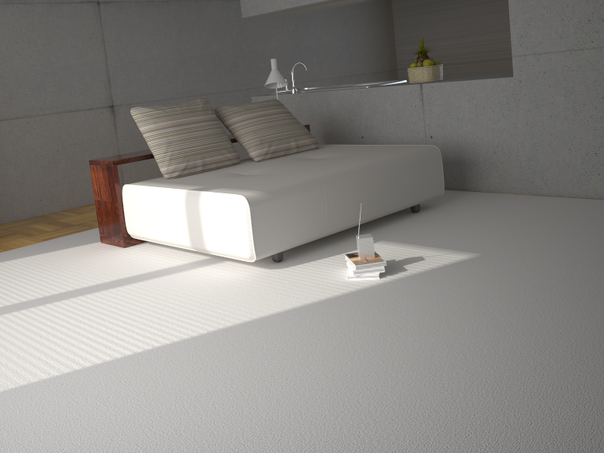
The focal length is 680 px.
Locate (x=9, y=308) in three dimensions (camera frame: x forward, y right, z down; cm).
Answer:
(424, -182, 51)

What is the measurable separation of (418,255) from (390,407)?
1986 mm

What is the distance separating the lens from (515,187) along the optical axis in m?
6.02

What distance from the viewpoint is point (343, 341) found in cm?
325

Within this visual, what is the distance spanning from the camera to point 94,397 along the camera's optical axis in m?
2.92

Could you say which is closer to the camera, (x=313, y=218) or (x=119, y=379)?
(x=119, y=379)

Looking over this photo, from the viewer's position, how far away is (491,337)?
3.15 metres

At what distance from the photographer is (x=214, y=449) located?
244 centimetres

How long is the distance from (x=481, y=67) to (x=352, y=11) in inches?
86.4

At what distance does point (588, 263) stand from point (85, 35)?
5.93 metres

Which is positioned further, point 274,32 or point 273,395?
point 274,32

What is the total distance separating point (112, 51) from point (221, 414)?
20.2 ft

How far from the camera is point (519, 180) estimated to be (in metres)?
5.97

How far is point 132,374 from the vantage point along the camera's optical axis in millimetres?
3115

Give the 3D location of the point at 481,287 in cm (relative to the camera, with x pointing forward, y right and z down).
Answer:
(378, 97, 32)

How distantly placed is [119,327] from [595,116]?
3.93 m

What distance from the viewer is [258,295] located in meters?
4.02

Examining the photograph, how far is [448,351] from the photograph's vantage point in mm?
3038

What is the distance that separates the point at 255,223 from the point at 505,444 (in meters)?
2.35

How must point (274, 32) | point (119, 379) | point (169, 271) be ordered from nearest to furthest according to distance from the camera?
point (119, 379) → point (169, 271) → point (274, 32)

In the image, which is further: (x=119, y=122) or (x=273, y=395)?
(x=119, y=122)

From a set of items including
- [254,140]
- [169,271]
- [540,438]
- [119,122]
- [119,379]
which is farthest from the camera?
[119,122]

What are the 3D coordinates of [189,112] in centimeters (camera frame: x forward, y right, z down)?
(569, -95, -96)
